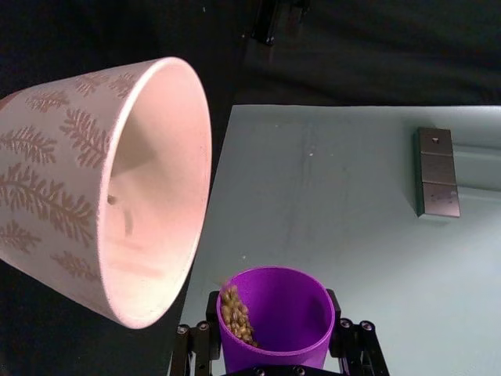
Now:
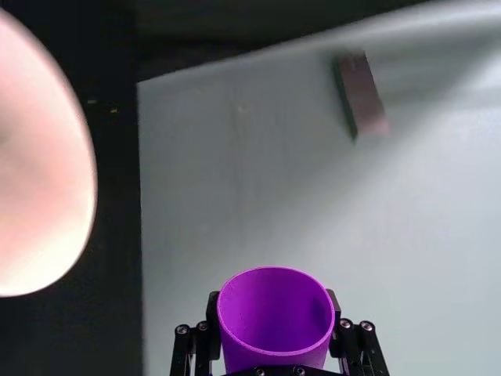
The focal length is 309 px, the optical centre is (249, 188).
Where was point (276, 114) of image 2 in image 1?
[346, 168]
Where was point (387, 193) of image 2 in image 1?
[440, 280]
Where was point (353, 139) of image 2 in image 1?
[417, 213]
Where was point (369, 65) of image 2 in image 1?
[452, 145]
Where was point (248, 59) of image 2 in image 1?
[332, 109]
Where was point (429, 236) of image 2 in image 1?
[477, 341]
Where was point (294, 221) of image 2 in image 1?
[336, 277]
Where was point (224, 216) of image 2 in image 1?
[269, 250]
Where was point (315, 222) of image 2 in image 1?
[357, 285]
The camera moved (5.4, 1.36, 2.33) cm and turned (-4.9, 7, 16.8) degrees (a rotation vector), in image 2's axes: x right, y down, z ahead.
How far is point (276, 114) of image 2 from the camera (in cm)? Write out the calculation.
Match in image 1: (346, 168)
Lens distortion: small
Corrected for the turn = (346, 168) rotated by (4.9, -7, -16.8) degrees = (294, 121)
Parallax in x = 294 − 276 = 18 px
Pixels from centre = 294 − 249 = 45 px
Depth = (focal length × move right − pixels from centre × move ahead) ÷ parallax = (309 × 5.4 − 45 × 2.33) ÷ 18 = (1668.6 − 104.85) ÷ 18 = 1563.75 ÷ 18 = 86.9 cm
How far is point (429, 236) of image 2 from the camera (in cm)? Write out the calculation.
Match in image 1: (477, 341)
Lens distortion: small
Corrected for the turn = (477, 341) rotated by (4.9, -7, -16.8) degrees = (445, 240)
Parallax in x = 445 − 429 = 16 px
Pixels from centre = 445 − 249 = 196 px
Depth = (focal length × move right − pixels from centre × move ahead) ÷ parallax = (309 × 5.4 − 196 × 2.33) ÷ 16 = (1668.6 − 456.68) ÷ 16 = 1211.92 ÷ 16 = 75.7 cm
